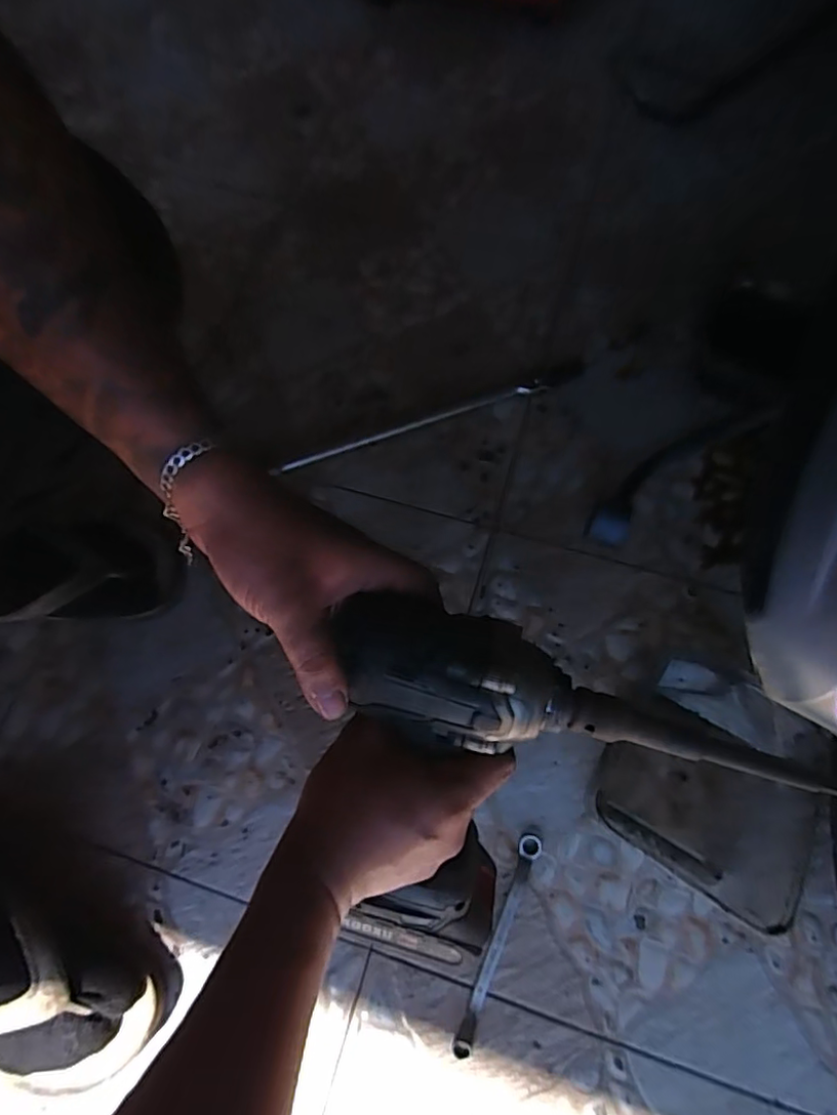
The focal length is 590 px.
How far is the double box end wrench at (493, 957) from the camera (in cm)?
49.0
